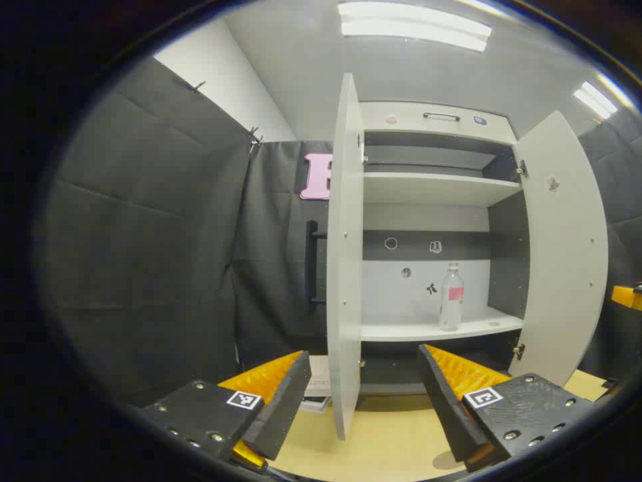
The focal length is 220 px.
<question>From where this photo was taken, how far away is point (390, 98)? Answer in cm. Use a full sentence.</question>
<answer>Point (390, 98) has a depth from the camera of 54.0 cm.</answer>
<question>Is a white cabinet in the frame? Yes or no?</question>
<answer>yes</answer>
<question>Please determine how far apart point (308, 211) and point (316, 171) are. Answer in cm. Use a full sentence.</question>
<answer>Measured in 3D, the distance from point (308, 211) to point (316, 171) is 28.0 cm.</answer>
